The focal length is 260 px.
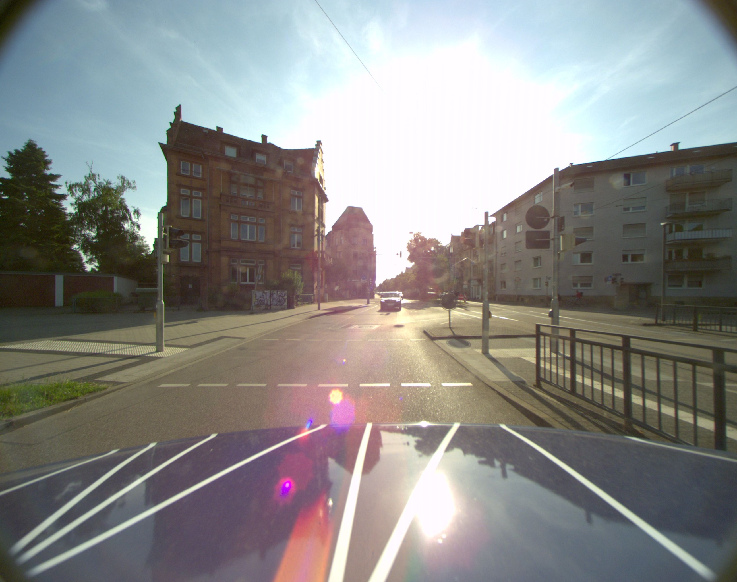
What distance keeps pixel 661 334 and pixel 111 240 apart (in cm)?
4569

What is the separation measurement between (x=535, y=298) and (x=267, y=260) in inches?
1336

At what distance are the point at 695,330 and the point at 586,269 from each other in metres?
25.0

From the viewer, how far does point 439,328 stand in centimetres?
1243

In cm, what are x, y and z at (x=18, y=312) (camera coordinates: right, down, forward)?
(-2061, 108, 1518)

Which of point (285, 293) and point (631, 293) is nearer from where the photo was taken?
point (285, 293)

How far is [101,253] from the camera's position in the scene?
28600 mm

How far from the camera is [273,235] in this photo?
23027 mm

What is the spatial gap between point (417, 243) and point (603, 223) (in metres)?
25.0

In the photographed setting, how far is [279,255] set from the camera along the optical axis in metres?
24.4

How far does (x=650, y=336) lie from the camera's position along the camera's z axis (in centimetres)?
1035

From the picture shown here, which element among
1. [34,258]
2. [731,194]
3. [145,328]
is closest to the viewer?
[145,328]

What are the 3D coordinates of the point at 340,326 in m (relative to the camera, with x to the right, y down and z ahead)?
(-1.46, 1.61, 12.86)

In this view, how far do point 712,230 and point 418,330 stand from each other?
3713 centimetres

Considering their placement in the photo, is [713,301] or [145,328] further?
[713,301]

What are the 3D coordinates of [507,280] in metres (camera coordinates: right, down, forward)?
(22.62, -2.15, 42.73)

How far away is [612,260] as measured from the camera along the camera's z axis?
2961 cm

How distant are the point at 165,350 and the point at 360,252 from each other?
2103 inches

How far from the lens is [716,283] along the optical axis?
26613 mm

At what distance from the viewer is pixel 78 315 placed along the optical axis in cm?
1428

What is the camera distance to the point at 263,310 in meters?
18.4

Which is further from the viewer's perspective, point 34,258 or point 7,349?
point 34,258

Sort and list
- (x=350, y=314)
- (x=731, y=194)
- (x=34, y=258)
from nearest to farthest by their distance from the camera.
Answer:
(x=350, y=314) → (x=731, y=194) → (x=34, y=258)
